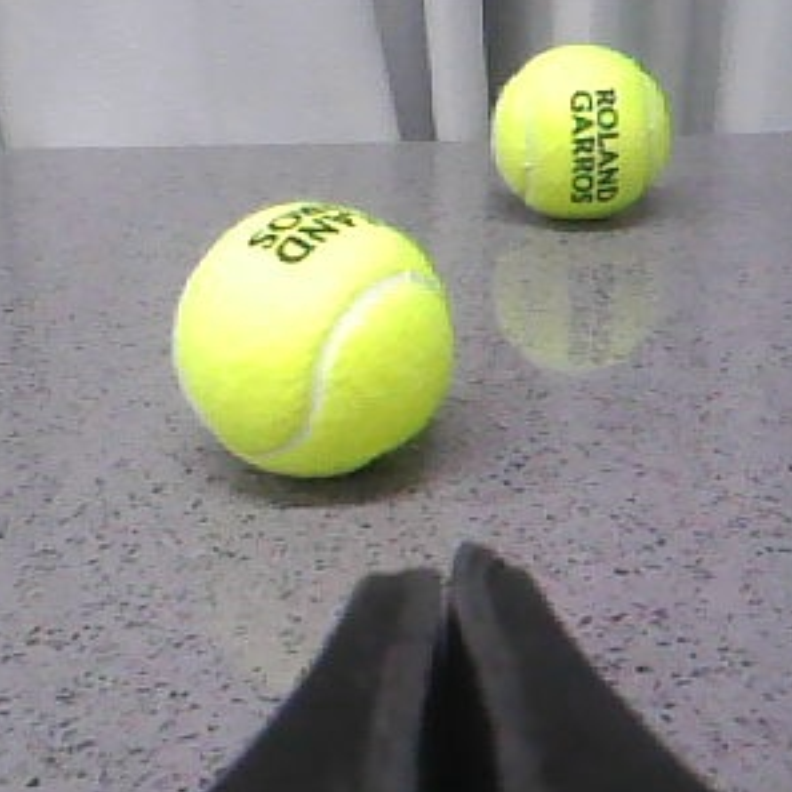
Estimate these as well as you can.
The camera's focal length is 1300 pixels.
How wide is the tennis ball located at (313,318), so I know how far to open the claw?
67 millimeters
